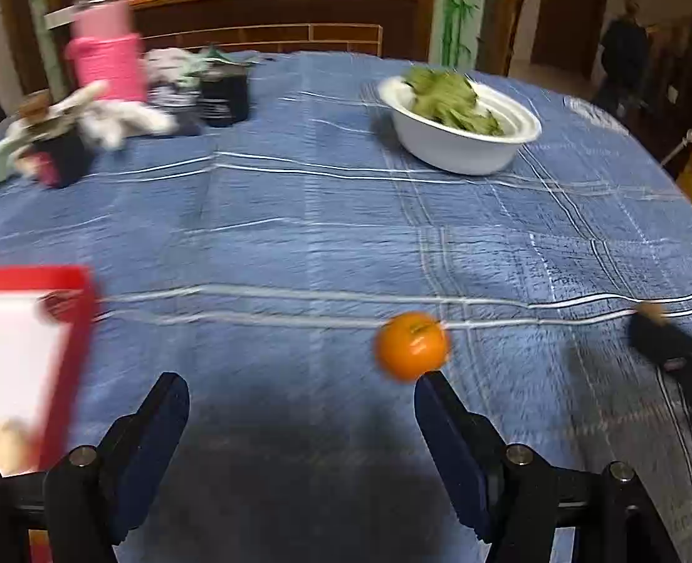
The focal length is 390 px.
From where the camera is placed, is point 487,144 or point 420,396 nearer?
point 420,396

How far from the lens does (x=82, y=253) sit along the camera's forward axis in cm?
21.6

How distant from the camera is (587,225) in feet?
0.950

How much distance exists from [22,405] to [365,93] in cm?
44.9

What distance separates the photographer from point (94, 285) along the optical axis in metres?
0.188

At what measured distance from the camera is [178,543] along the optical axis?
0.117m

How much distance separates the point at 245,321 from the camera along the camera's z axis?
0.639 ft

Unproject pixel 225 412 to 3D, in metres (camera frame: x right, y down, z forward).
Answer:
(-0.053, 0.059, 0.161)

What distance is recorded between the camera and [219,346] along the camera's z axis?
0.603 feet

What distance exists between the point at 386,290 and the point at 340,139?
0.185 metres

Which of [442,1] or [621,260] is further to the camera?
[442,1]

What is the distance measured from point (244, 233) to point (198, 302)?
0.061 m

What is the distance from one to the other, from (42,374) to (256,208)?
6.90 inches

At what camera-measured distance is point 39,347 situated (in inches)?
6.51

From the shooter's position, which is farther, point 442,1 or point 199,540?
point 442,1

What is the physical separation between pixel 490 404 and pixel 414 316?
6.0 cm

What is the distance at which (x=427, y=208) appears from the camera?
11.02 inches

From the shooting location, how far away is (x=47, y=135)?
9.59 inches

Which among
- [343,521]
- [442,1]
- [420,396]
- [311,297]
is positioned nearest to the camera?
[420,396]

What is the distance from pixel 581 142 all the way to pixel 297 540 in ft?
1.649

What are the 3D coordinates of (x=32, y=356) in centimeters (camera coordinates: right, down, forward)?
(-17.3, 4.4, 16.0)

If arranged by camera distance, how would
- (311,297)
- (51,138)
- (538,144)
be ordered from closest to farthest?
(311,297), (51,138), (538,144)

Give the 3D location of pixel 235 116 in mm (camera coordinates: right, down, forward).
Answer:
(-108, -166, 353)
